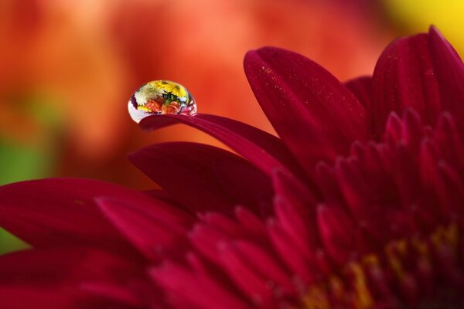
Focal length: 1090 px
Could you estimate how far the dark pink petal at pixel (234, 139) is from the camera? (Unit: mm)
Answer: 72 mm.
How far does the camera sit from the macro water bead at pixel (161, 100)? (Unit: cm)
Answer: 8.5 cm.
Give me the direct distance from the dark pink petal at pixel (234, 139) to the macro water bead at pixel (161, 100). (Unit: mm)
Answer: 14 mm.
